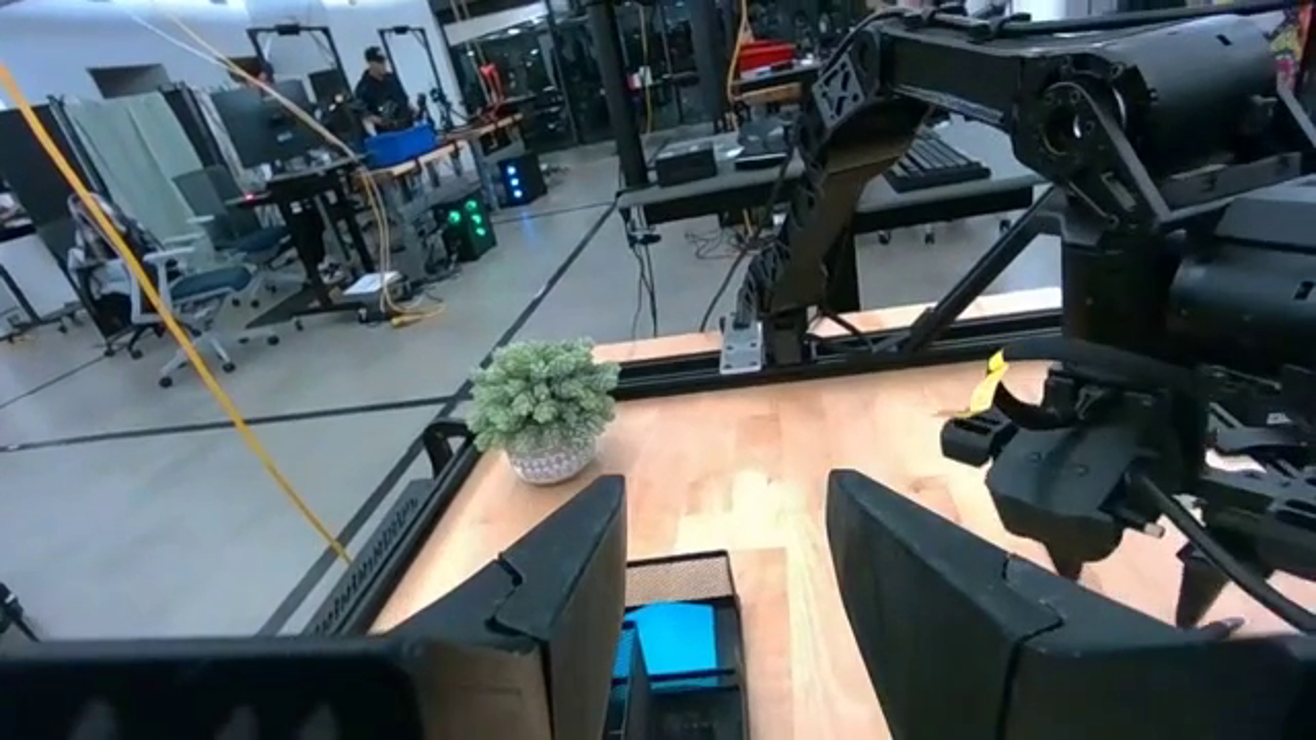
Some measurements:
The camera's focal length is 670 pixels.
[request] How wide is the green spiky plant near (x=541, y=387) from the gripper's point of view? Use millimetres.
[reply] Around 134 mm
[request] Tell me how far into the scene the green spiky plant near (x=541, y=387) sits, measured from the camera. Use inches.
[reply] Around 25.4 in
